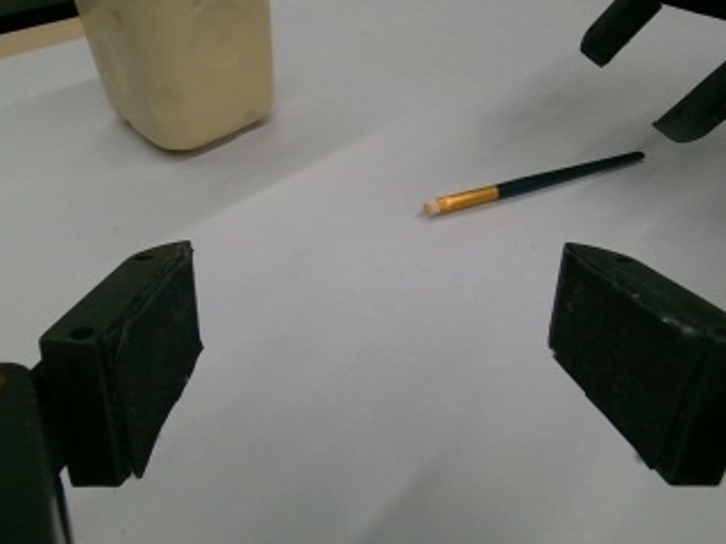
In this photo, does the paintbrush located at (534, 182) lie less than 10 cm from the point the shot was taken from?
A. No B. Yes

A

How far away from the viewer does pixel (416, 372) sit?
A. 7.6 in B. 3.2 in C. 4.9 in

A

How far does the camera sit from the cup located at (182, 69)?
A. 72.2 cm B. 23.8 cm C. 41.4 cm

B

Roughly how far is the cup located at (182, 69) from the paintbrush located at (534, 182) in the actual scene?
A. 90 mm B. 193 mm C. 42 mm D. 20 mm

B

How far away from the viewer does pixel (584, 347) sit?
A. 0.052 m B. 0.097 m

B

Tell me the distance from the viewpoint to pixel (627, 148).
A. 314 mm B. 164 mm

A

